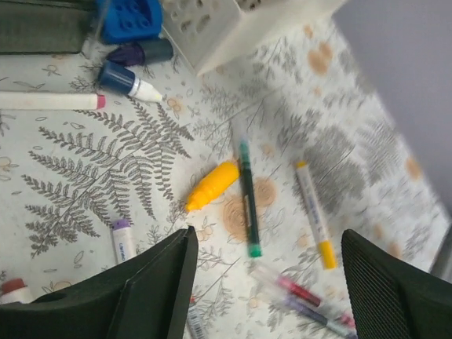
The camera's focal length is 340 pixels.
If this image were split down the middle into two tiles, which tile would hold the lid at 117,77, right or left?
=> Left
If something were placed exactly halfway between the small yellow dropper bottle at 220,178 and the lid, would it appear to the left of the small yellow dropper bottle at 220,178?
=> Yes
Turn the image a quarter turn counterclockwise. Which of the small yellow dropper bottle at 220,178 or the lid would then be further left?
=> The lid
